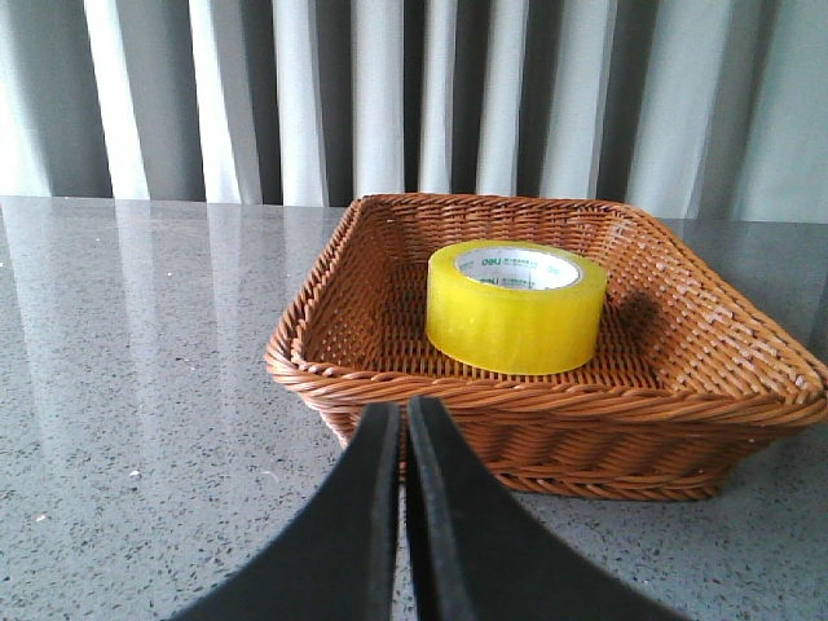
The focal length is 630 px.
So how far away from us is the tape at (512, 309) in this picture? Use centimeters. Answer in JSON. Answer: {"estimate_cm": 36.0}
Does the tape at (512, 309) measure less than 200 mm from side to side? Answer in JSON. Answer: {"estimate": true}
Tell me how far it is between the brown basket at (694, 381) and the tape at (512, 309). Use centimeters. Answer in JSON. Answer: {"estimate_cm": 10.4}
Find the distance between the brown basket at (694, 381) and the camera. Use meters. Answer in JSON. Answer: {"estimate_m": 0.346}
